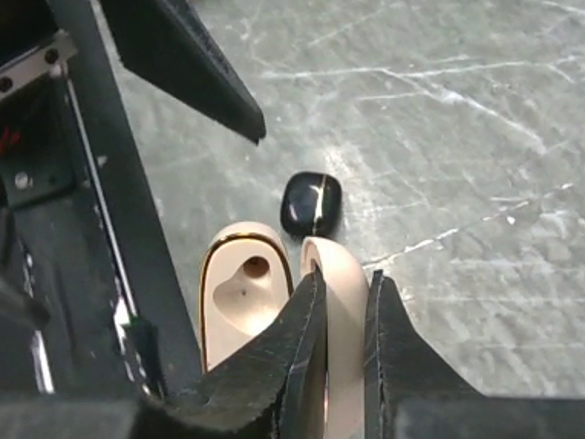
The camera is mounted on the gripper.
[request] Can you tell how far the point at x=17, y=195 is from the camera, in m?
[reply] 0.508 m
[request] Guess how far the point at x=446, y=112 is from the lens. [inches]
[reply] 19.6 in
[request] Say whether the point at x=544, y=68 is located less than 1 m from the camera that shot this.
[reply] yes
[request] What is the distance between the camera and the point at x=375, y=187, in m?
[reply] 0.479 m
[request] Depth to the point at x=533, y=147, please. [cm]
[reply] 47.7 cm
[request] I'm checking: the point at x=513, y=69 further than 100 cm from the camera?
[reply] no
